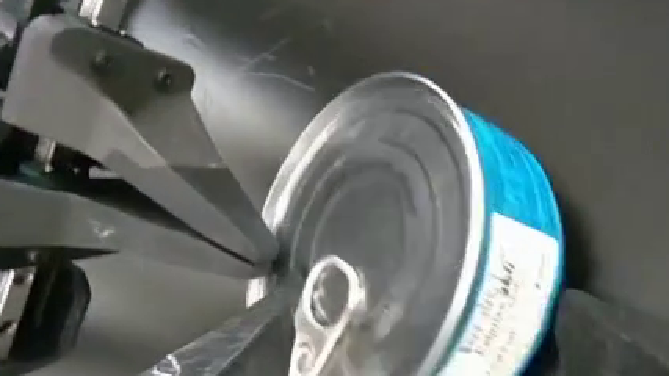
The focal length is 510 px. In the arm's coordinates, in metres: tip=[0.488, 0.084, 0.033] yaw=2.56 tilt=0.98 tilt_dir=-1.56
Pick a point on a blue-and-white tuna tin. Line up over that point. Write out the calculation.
Blue-and-white tuna tin: pixel (412, 216)
Going straight down, the gripper lands at: (437, 317)
Offset right in the picture ≈ -0.003 m
Offset up in the picture ≈ 0.023 m
Picture right, in the arm's axes = (cos(yaw), sin(yaw)) = (cos(2.56), sin(2.56)) = (-0.836, 0.549)
Picture up, in the arm's axes = (-sin(yaw), cos(yaw)) = (-0.549, -0.836)
Move = offset right * picture right + offset up * picture up = -0.003 * (-0.836, 0.549) + 0.023 * (-0.549, -0.836) = (-0.010, -0.021) m
Target = tip + move = (0.488, 0.084) + (-0.010, -0.021) = (0.478, 0.063) m
Length of the move = sqrt((-0.010)^2 + (-0.021)^2) = 0.023 m
Lined up to begin with (within 0.02 m)? 0.023 >= 0.02, so no
